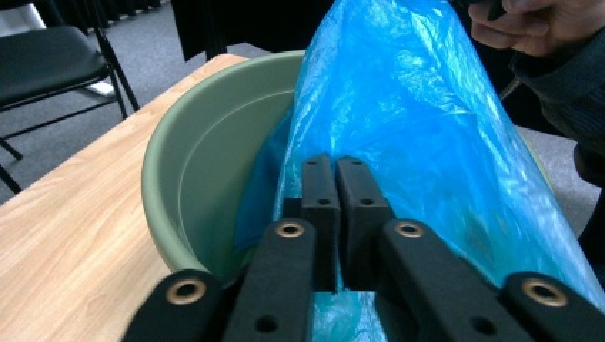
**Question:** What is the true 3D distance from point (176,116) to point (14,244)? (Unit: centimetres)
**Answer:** 30.1 cm

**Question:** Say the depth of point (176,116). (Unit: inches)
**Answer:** 7.3 in

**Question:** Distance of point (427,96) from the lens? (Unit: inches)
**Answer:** 5.6 in

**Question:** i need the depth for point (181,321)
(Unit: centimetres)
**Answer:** 4.9 cm

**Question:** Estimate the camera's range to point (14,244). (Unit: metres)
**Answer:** 0.334 m

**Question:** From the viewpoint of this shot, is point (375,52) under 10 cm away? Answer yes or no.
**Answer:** no

